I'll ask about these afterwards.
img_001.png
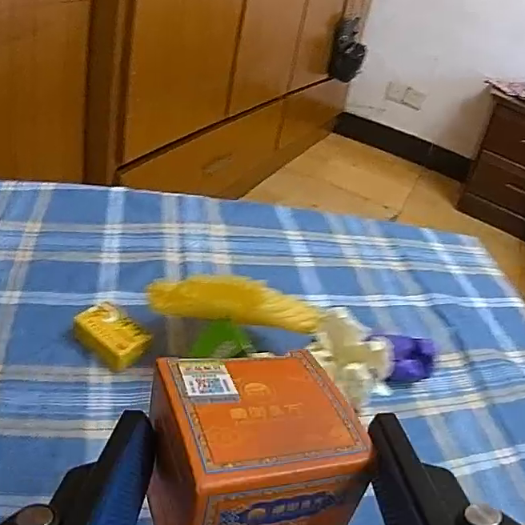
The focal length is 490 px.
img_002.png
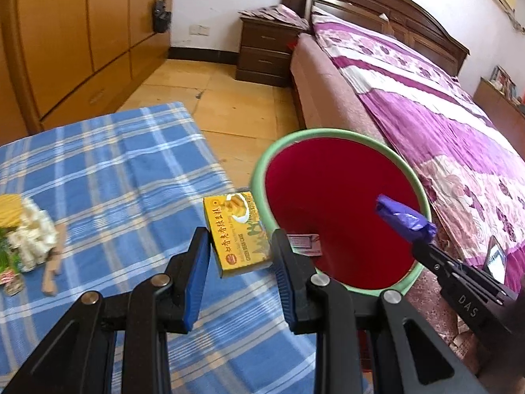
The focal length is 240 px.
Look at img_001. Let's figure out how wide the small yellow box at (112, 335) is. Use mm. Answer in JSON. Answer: {"answer_mm": 30}
